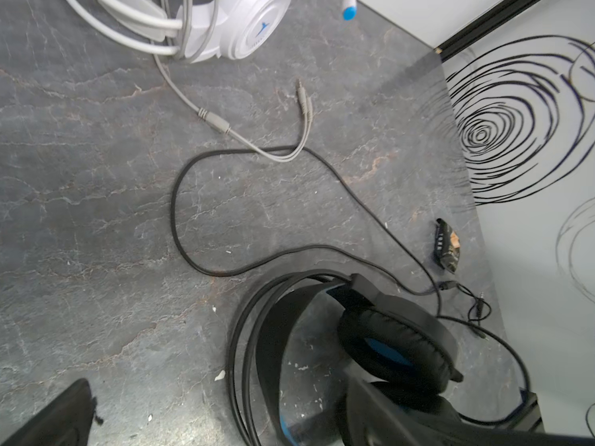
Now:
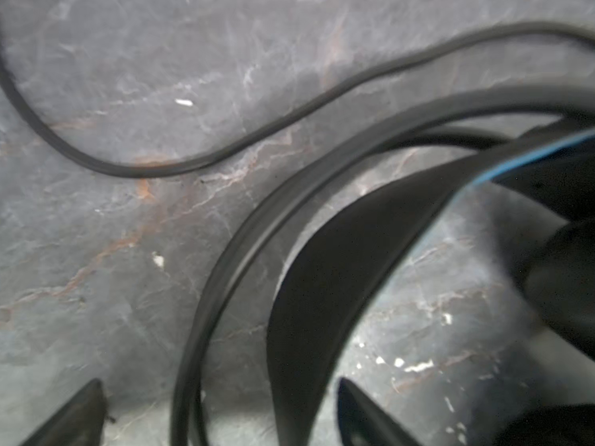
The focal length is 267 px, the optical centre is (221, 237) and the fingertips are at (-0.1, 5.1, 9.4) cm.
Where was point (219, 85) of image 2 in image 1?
[239, 248]
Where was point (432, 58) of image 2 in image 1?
[300, 250]
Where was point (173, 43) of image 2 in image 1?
[227, 232]
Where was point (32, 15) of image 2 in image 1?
[185, 216]
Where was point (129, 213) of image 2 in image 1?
[206, 289]
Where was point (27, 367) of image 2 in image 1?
[157, 352]
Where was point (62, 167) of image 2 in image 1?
[186, 268]
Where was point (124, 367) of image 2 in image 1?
[195, 355]
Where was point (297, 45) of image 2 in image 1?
[263, 239]
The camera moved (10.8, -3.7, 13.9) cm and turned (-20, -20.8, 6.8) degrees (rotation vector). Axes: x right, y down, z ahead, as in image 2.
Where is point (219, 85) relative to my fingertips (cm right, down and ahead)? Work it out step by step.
In image 1: (239, 248)
Lens distortion: small
Corrected for the turn = (239, 248) rotated by (20, 20.8, -6.8) degrees = (344, 138)
Disparity in x = 344 - 219 = 125 px
Pixels from centre = 344 - 221 = 123 px
Depth = (focal length * move right - pixels from centre * move ahead) / disparity = (267 * 10.8 - 123 * 13.9) / 125 = (2883.6 - 1709.7) / 125 = 1173.9 / 125 = 9.4 cm
Right of the camera: about -0.1 cm
Down from the camera: about -5.0 cm
Offset = (right, down, depth) - fingertips = (-0.1, -5.0, 9.4) - (-0.1, 5.1, 9.4) = (0.0, -10.1, 0.0) cm
Between the fingers? no
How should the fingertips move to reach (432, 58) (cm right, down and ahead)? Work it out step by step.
In image 1: (300, 250)
Lens distortion: small, but non-square pixels can throw off triangulation
Depth: about 10.2 cm
Right of the camera: about 8.1 cm
Down from the camera: about -6.4 cm
Offset = (right, down, depth) - fingertips = (8.1, -6.4, 10.2) - (-0.1, 5.1, 9.4) = (8.2, -11.5, 0.8) cm
Between the fingers? no
